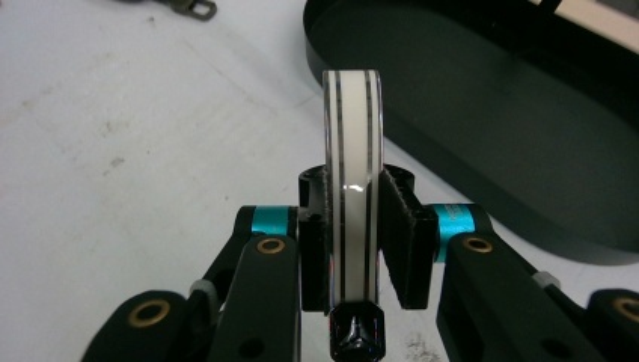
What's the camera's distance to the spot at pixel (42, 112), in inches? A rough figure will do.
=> 10in
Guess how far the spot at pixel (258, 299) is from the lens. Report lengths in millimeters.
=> 54mm
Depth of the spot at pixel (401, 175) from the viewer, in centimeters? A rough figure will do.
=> 9cm
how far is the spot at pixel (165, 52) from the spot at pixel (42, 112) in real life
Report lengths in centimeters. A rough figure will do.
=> 10cm
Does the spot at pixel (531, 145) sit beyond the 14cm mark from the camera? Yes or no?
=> yes
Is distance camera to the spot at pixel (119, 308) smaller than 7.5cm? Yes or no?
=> yes
